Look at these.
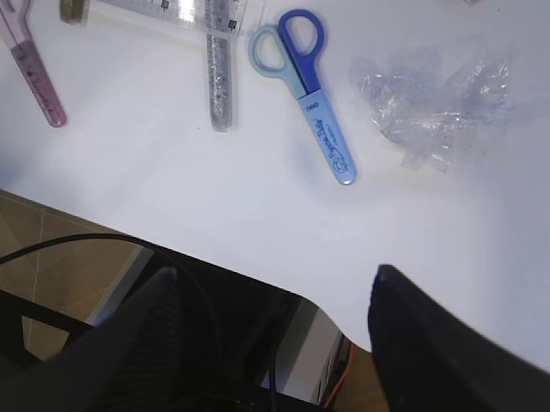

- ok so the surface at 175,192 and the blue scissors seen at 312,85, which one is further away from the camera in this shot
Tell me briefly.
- Probably the surface at 175,192.
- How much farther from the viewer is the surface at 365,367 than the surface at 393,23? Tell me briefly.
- It's 86.1 centimetres farther away.
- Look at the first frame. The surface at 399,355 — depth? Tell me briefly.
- Somewhere near 9.5 centimetres.
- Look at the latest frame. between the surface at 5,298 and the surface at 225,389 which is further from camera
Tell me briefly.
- Probably the surface at 5,298.
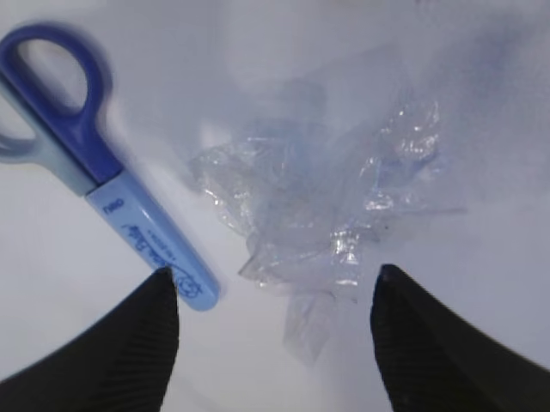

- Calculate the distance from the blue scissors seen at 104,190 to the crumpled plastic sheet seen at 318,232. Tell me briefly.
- Just about 8.4 centimetres.
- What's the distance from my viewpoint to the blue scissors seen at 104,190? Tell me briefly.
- About 15.5 centimetres.
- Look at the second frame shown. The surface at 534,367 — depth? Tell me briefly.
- Approximately 7.1 centimetres.
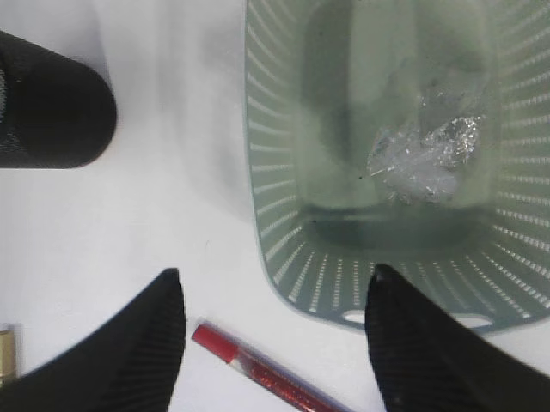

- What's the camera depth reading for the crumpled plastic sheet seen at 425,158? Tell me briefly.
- Roughly 27.4 centimetres from the viewpoint.
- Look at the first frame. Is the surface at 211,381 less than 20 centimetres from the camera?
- No.
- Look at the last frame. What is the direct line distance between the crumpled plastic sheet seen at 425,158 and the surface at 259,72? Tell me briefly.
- Close to 12.4 centimetres.
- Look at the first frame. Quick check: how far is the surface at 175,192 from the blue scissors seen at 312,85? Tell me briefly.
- Close to 13.7 centimetres.
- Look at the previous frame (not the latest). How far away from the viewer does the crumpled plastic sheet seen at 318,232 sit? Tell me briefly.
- Its depth is about 17.2 centimetres.
